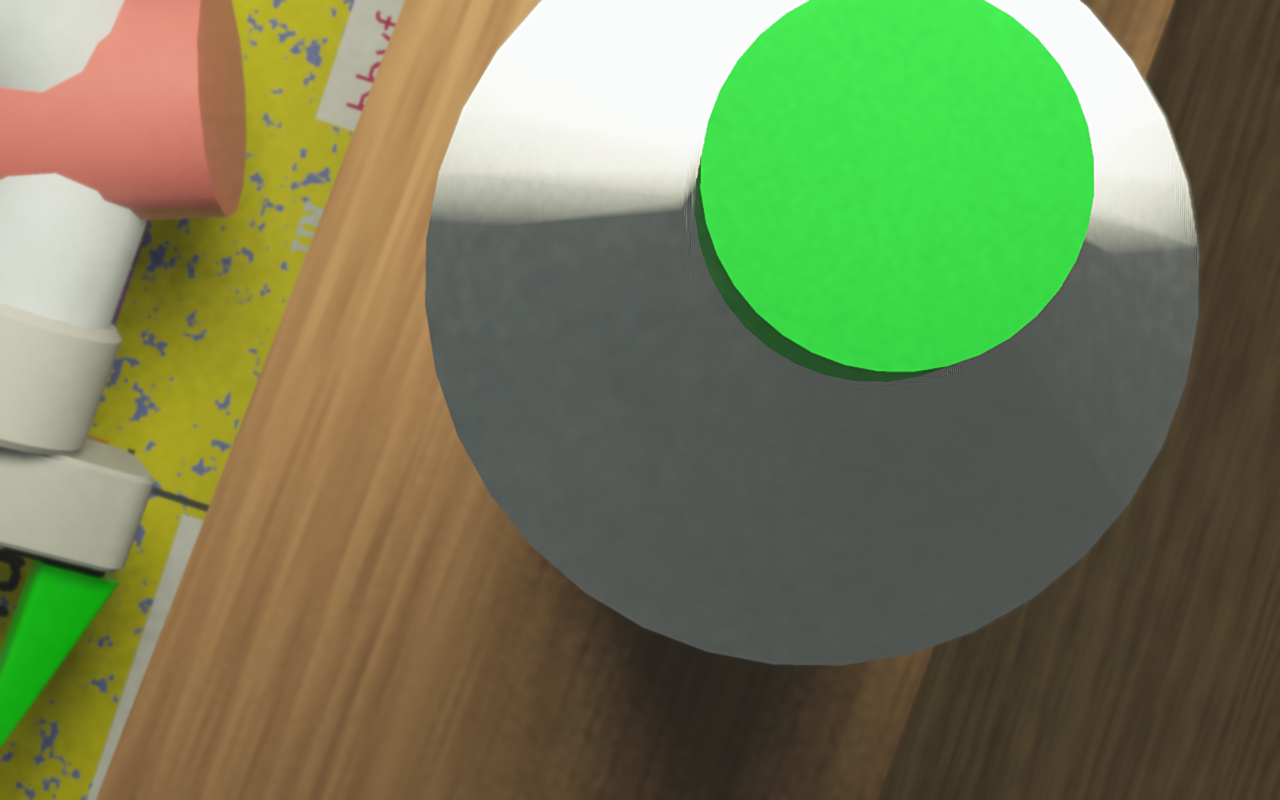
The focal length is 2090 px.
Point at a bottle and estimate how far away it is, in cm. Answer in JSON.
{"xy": [812, 308], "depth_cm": 15.8}
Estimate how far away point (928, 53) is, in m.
0.159
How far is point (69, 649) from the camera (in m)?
0.725
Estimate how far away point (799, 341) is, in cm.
15.8
